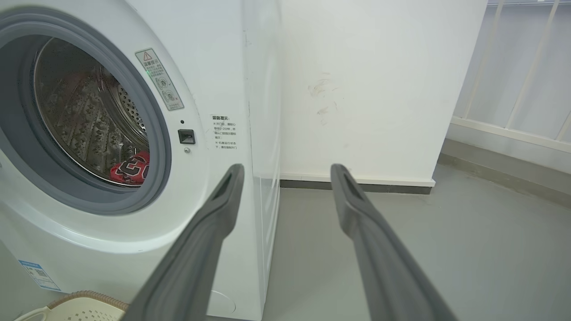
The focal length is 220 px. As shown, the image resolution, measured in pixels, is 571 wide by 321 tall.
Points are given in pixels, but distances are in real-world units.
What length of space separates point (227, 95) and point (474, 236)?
971mm

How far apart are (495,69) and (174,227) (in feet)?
5.367

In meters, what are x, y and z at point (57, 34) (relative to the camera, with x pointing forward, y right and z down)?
(0.272, -0.301, -0.163)

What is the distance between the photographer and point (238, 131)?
29.7 centimetres

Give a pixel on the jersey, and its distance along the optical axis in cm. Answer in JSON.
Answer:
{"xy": [132, 169], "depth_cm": 52.7}

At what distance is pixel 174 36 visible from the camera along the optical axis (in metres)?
0.250

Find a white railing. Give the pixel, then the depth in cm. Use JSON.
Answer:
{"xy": [526, 89], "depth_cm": 106.4}

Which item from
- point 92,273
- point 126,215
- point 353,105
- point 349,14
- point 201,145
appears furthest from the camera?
point 353,105

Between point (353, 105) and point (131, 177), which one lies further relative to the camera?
point (353, 105)

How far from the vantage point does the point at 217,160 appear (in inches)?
12.55

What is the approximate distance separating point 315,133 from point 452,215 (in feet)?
2.136

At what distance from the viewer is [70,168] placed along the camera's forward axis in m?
0.461

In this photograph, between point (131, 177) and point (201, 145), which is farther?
point (131, 177)

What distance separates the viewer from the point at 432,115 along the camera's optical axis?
86.4cm

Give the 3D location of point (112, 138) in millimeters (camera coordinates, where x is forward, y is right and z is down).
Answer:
(666, -532, -60)

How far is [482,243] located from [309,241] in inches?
23.84

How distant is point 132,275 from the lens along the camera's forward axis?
468mm

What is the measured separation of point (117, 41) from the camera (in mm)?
274

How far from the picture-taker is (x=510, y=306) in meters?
0.541
